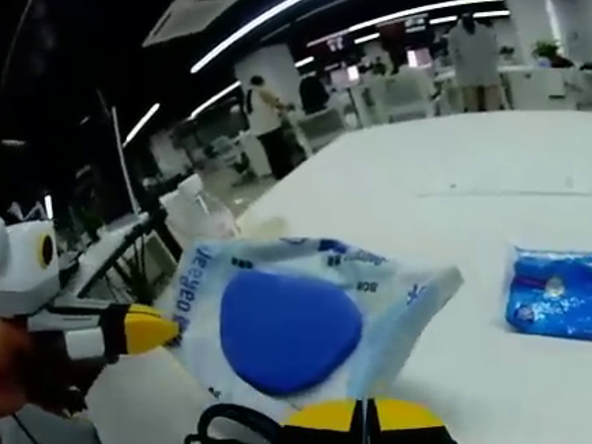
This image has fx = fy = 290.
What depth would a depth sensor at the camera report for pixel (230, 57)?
About 460 centimeters
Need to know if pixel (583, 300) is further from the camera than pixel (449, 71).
No
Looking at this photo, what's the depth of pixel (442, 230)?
About 34 centimeters
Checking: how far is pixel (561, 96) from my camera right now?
About 179 centimeters
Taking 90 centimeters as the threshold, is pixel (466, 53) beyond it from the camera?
Yes
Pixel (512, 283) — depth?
About 20 centimeters
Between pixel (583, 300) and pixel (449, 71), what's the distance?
About 350 centimeters
